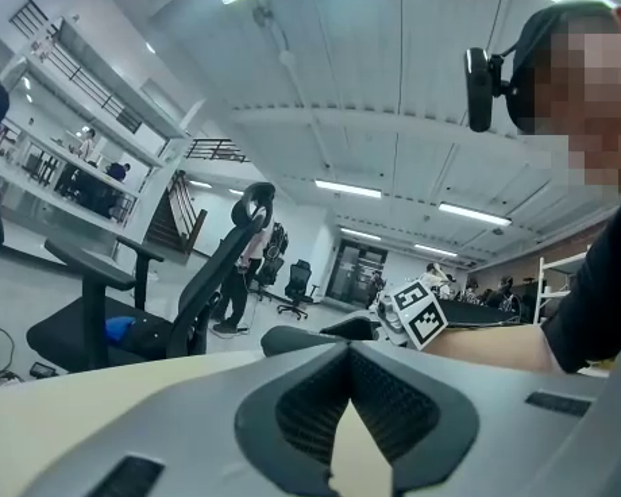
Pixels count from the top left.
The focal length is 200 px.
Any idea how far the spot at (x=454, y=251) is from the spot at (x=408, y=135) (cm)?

Somewhere around 353.7cm.

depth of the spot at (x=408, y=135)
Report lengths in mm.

The camera is 1993mm from the spot at (x=408, y=135).

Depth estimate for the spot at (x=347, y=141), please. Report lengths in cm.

Depth: 272.4cm.

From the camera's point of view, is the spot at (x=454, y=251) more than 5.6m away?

No.

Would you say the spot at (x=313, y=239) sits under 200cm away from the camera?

No.

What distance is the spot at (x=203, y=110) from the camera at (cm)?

It's roughly 245.7cm from the lens.

